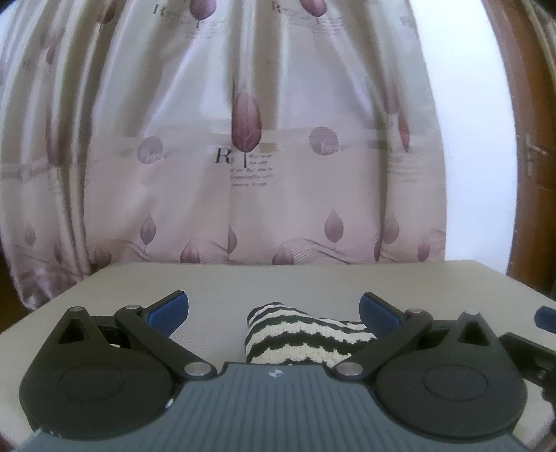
In camera coordinates, the spot at <368, 152> has a depth of 25.0 in.
In camera coordinates, the spot at <61, 224> has a depth of 21.8 in.
The camera's distance to the spot at <447, 364> comes out to 1.9 in.
Along the camera's viewing axis, the spot at <217, 111> is 23.2 in out.
From the lens, the spot at <310, 127> is about 24.1 in away.
The spot at <368, 152> and the spot at <434, 224> sit about 12.2 in from each other.
